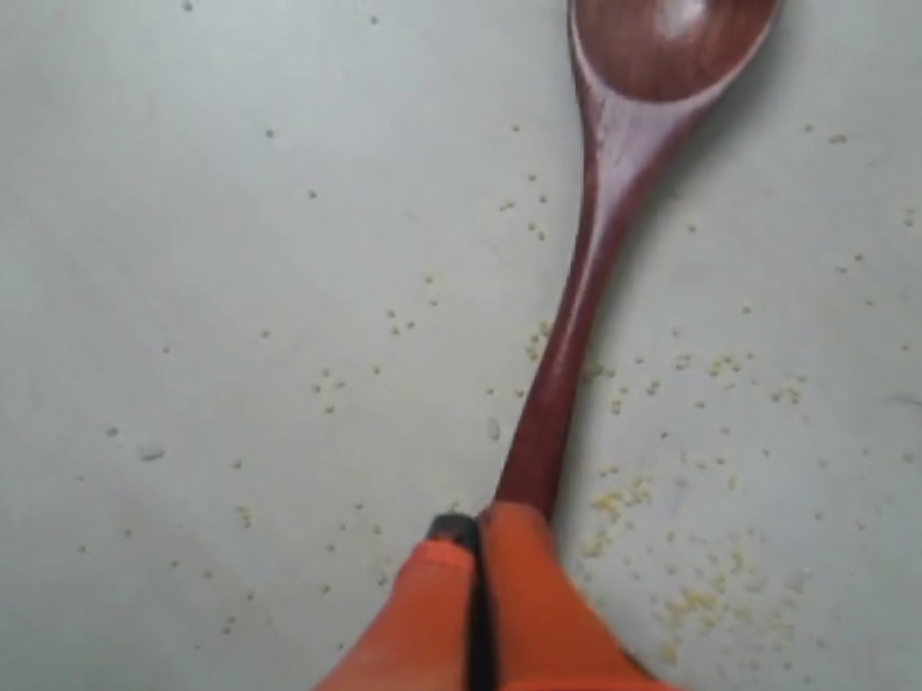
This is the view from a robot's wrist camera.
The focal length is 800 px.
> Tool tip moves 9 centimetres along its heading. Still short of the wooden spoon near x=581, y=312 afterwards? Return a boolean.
False
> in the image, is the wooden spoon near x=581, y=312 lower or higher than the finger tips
Higher.
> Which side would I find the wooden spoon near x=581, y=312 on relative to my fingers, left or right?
Right.
